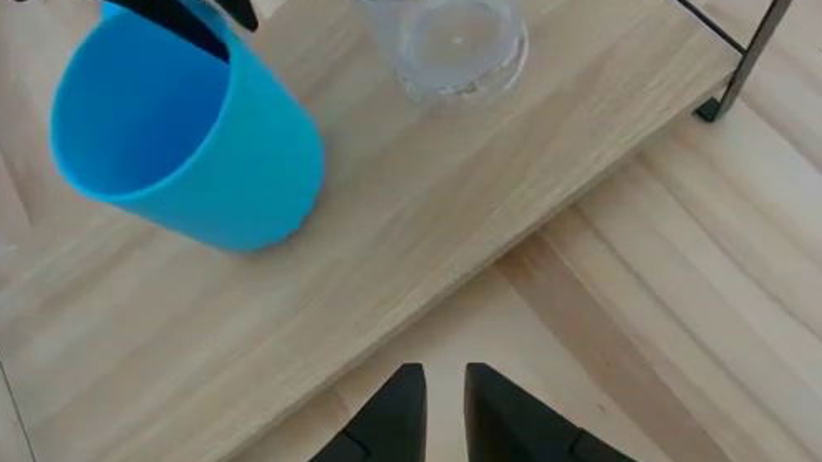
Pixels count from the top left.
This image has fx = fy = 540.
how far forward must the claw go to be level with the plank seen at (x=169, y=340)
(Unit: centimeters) 16.6 cm
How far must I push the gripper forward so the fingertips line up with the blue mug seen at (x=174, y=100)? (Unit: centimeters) 15.8 cm
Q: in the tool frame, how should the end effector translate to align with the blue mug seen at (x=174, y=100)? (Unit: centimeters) 11.3 cm to the left, 5.2 cm up
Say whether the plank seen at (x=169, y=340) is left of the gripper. yes
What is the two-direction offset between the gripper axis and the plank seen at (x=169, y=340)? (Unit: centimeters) 13.7 cm to the left, 7.0 cm down
